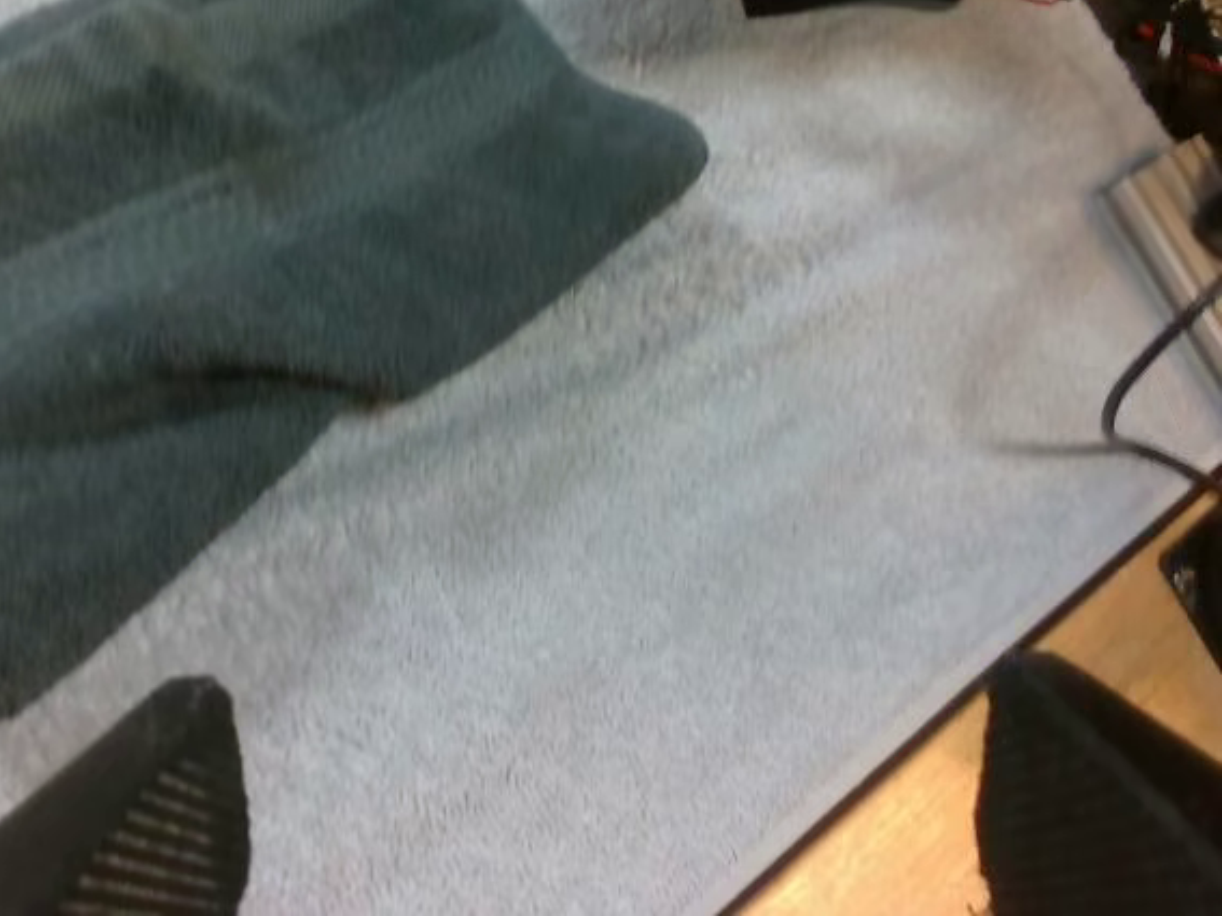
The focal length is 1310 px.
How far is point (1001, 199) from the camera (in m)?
0.513
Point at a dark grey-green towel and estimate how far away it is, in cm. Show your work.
Position in the image: (242, 192)
Opposite edges: (16, 23), (324, 428)
Size in the image = √((324 - 16)² + (428 - 23)²) = 509 px
Physical size ≈ 13.2 cm
Distance from the camera = focal length · physical size / size in the image = 1310 · 13.2 / 509 = 34.0 cm
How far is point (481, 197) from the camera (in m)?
0.391
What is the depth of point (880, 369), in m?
0.450
